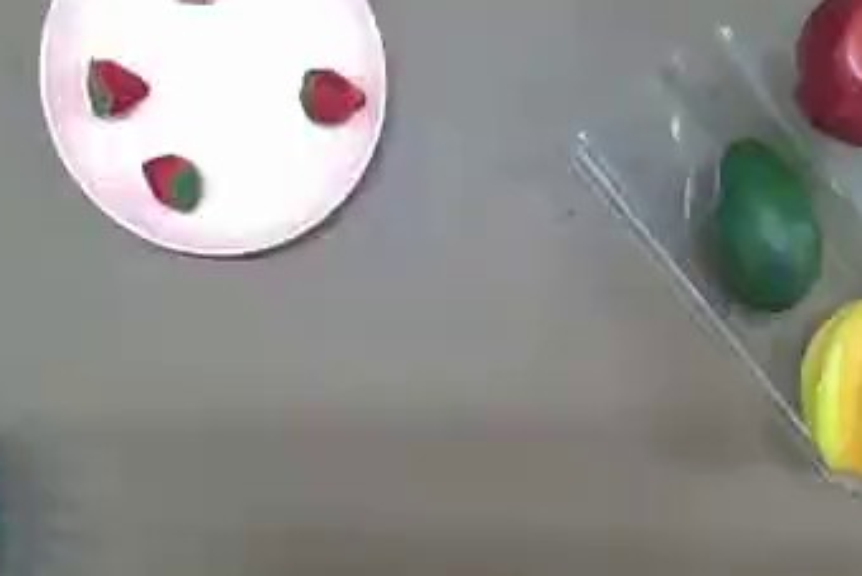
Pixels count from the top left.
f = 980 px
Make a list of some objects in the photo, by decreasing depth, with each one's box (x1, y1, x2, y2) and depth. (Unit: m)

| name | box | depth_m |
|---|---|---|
| red strawberry | [142, 155, 203, 213] | 0.576 |
| red strawberry | [299, 69, 368, 127] | 0.565 |
| red strawberry | [86, 58, 150, 119] | 0.562 |
| green avocado | [697, 140, 821, 312] | 0.536 |

